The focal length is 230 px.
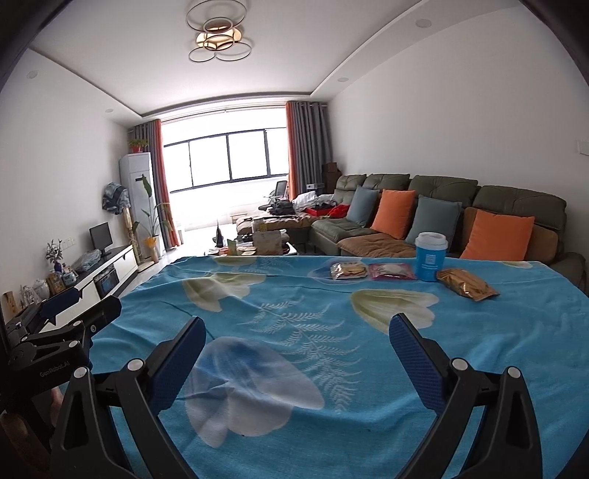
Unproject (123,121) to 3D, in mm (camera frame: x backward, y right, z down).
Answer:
(-2130, -2519, -1948)

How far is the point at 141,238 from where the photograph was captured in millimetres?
2554

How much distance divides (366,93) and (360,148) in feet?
2.410

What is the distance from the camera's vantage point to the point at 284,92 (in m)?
2.697

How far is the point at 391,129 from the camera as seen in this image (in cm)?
191.2

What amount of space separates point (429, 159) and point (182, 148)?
4269 mm

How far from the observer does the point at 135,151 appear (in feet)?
7.861

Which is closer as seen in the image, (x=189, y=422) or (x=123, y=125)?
(x=189, y=422)

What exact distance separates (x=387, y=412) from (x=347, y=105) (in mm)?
3328

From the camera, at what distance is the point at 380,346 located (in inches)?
7.79

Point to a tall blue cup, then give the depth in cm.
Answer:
(431, 256), 29.5 cm

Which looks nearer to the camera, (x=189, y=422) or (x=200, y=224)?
(x=189, y=422)

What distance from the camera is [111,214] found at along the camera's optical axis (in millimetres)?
2114

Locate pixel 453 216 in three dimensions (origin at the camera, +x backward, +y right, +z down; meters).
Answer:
(-1.065, 0.906, -0.220)

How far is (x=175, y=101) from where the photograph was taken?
7.385ft

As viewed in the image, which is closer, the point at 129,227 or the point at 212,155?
the point at 129,227

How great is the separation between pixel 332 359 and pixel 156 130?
149.19 inches

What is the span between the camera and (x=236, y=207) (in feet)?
14.559
